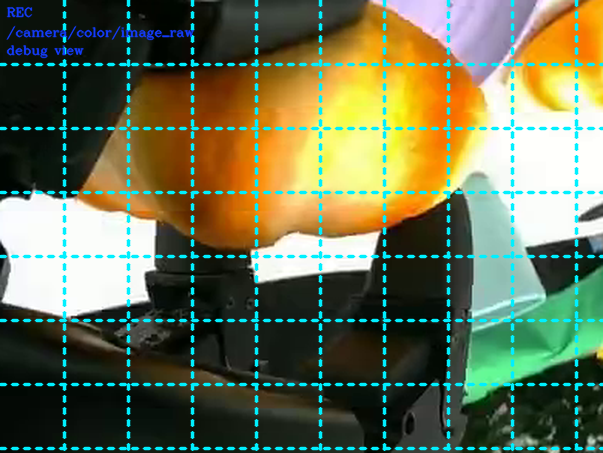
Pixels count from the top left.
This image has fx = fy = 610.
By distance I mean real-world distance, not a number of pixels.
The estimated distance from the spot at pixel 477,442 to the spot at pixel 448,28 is 437.3 cm.
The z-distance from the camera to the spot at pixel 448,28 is 24.1 cm.
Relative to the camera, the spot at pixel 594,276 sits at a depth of 99.3 cm.
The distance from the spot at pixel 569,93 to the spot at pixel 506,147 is 11.3 cm.
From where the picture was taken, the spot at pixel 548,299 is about 96.3 cm away.
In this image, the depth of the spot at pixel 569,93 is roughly 27.0 cm.
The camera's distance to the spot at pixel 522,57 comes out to 27.6 cm.
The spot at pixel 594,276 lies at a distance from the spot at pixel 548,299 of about 10.7 cm.
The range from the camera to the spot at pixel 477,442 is 412.0 cm.
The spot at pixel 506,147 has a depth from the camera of 38.2 cm.
